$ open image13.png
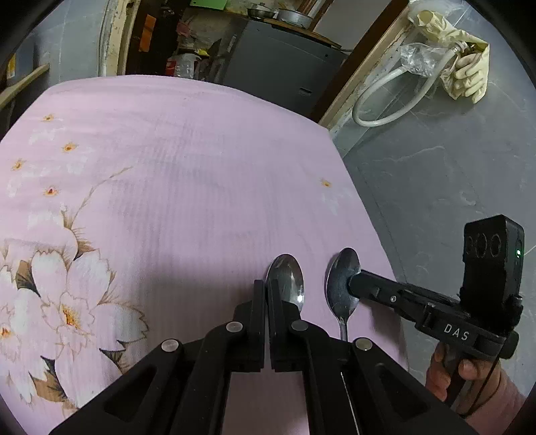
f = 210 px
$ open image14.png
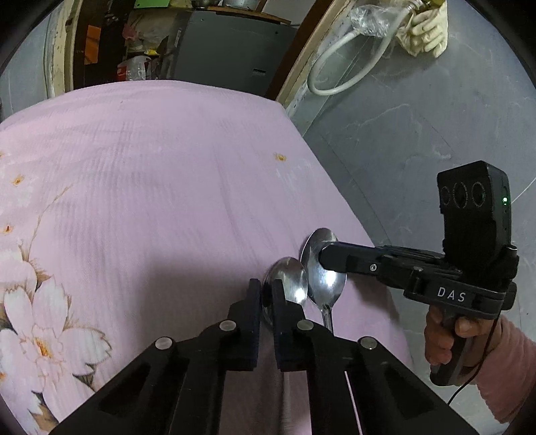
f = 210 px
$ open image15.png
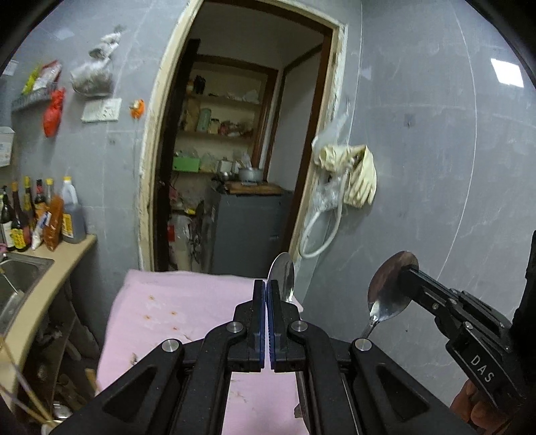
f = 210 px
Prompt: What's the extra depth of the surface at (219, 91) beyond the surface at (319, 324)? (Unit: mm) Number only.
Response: 692

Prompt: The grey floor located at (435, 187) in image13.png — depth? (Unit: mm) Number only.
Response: 394

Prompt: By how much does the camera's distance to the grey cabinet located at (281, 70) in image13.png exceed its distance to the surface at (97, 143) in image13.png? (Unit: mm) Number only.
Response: 562

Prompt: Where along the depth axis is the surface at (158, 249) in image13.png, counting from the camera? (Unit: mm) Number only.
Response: 114

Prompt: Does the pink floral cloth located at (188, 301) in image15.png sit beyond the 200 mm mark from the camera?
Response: yes

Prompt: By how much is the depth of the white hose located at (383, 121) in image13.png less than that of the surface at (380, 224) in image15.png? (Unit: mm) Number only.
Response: 203

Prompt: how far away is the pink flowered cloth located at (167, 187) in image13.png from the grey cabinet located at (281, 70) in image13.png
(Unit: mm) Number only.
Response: 880

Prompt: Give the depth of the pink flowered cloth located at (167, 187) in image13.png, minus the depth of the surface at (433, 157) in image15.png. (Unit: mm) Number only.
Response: -319

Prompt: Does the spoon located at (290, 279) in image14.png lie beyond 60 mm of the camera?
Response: yes

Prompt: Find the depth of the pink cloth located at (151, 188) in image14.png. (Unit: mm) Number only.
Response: 128

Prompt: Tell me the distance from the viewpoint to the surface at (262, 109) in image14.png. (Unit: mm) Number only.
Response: 241

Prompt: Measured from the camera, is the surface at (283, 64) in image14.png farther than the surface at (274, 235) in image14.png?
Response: yes

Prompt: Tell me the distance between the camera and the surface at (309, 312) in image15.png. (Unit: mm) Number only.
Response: 1082

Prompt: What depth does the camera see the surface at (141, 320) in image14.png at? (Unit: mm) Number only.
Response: 88

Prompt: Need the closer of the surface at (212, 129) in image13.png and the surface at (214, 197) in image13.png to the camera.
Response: surface at (214, 197) in image13.png

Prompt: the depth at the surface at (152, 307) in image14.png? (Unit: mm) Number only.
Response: 94

